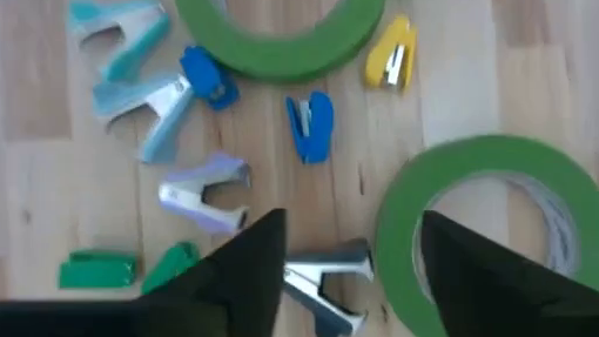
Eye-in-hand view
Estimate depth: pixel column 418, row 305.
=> The depth of pixel column 418, row 305 is 0.196 m.
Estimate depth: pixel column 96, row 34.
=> The depth of pixel column 96, row 34 is 0.244 m.
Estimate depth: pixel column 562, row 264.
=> The depth of pixel column 562, row 264 is 0.194 m.
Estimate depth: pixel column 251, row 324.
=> The depth of pixel column 251, row 324 is 0.073 m.
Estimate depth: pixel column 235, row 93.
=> The depth of pixel column 235, row 93 is 0.222 m.
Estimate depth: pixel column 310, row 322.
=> The depth of pixel column 310, row 322 is 0.229 m.
